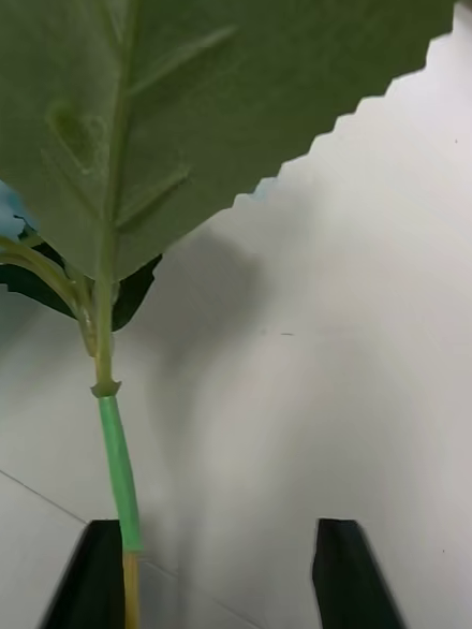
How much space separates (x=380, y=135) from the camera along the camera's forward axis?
248mm

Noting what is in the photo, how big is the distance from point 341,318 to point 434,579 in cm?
9.5

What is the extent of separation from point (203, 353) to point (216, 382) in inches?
0.43

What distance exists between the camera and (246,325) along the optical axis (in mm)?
155

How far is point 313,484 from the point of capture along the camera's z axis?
0.14 meters

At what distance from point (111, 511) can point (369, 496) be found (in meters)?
0.08

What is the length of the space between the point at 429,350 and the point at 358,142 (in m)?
0.13

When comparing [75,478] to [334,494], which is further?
[334,494]

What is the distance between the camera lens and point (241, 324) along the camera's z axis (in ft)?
0.51

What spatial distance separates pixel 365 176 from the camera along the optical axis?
0.22 m

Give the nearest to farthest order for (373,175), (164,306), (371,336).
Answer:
(164,306)
(371,336)
(373,175)

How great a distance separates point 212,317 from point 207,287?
1.2cm

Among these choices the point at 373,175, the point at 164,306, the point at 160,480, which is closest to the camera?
the point at 160,480

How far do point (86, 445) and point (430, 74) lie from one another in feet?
1.12

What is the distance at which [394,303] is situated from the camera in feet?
0.61

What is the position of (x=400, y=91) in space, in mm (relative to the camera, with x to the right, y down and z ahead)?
(109, -148, 282)

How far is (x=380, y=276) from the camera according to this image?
0.629 feet

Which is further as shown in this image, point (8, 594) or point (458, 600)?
point (458, 600)

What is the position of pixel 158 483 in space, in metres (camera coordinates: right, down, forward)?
(-0.022, 0.049, 0.119)

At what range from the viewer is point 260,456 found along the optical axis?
0.13 m

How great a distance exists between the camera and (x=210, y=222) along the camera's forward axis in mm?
171

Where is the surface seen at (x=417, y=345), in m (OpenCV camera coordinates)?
(0.077, 0.013, 0.180)
